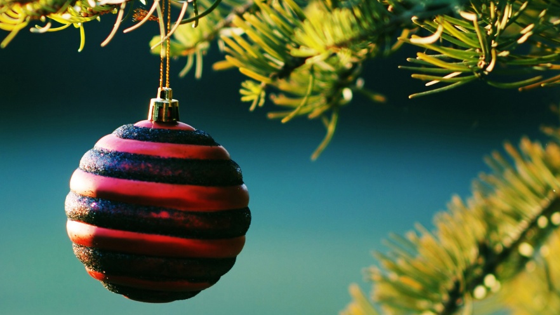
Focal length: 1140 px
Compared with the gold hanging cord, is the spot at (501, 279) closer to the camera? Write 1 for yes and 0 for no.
1
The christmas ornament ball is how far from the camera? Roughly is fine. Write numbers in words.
three hundred fifty-eight millimetres
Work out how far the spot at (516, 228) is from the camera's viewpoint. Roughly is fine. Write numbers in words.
two hundred eighty-five millimetres
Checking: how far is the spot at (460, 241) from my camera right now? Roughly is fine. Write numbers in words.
two hundred eighty-five millimetres
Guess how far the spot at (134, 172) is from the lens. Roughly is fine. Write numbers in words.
three hundred sixty-three millimetres
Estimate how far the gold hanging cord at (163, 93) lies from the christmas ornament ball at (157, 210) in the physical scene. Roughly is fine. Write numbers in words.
fifty millimetres
